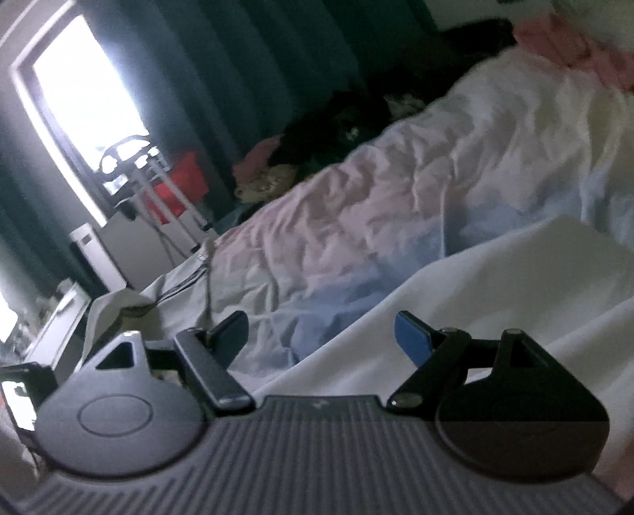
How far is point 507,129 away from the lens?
1.206 ft

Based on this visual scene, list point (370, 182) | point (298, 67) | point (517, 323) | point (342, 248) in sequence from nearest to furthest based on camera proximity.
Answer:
point (517, 323) < point (342, 248) < point (370, 182) < point (298, 67)

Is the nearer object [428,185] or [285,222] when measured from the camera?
[428,185]

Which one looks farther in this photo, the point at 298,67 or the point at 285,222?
the point at 298,67

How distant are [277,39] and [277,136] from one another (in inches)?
19.50

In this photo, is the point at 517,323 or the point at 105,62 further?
the point at 105,62

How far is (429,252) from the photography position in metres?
0.288

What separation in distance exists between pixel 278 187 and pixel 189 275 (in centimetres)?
57.9

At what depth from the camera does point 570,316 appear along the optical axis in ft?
0.496

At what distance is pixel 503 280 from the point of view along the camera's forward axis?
192mm

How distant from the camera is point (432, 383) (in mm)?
61

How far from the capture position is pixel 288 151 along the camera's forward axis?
112.6 cm

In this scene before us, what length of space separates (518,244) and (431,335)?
15.4 cm

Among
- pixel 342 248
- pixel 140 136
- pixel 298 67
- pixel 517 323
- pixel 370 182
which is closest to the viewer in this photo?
pixel 517 323

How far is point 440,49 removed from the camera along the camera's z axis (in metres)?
1.071

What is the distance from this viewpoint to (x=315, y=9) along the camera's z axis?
3.607 ft

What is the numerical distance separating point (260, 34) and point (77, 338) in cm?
198.1

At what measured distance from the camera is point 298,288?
364 mm

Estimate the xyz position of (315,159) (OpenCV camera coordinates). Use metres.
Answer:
(-0.028, -0.316, 1.019)

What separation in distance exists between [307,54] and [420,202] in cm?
122.0

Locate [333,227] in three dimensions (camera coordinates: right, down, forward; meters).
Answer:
(0.014, -0.030, 0.421)

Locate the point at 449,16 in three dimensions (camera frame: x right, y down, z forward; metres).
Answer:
(0.700, -1.291, 1.145)

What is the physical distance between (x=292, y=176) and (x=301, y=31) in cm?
79.8
